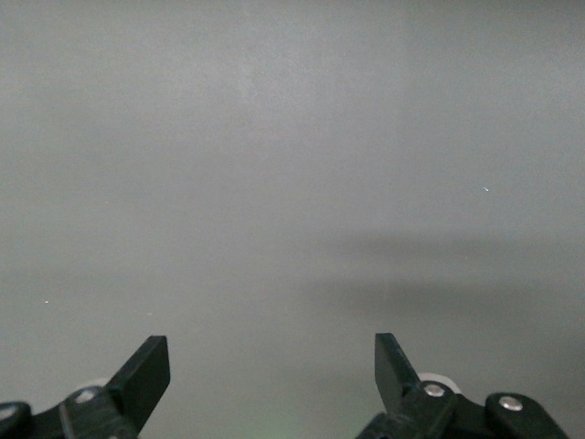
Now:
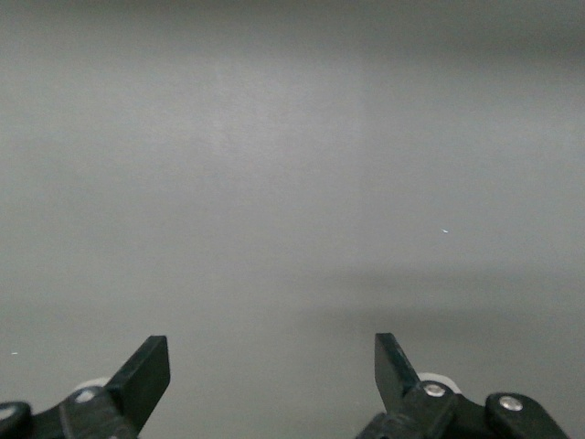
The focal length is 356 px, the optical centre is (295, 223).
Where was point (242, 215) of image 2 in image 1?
[270, 168]
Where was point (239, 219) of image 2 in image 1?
[267, 172]
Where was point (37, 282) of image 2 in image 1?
[63, 233]
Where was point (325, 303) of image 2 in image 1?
[354, 261]
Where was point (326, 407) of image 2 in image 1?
[351, 365]
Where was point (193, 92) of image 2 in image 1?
[218, 33]
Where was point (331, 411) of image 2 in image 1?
[355, 368]
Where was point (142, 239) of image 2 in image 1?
[166, 192]
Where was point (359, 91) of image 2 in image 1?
[401, 31]
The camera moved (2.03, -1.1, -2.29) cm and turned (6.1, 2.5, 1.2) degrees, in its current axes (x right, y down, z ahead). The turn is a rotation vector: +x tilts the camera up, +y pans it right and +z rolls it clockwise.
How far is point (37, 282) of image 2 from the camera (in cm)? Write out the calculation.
In image 1: (63, 233)
Lens distortion: small
With the camera's turn undone = (63, 233) rotated by (-6.1, -2.5, -1.2) degrees = (38, 277)
Disparity in y = 277 - 282 = -5 px, too small to triangulate
Estimated depth ≈ 56.9 cm
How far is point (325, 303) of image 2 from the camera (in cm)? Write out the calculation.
In image 1: (354, 261)
Lens distortion: small
With the camera's turn undone = (354, 261) rotated by (-6.1, -2.5, -1.2) degrees = (340, 298)
Disparity in x = 340 - 325 = 15 px
Pixels from centre = 340 - 295 = 45 px
Depth = (focal length * move right - pixels from centre * move ahead) / disparity = (356 * 2.03 - 45 * (-2.29)) / 15 = (722.68 - (-103.05)) / 15 = 825.73 / 15 = 55.0 cm
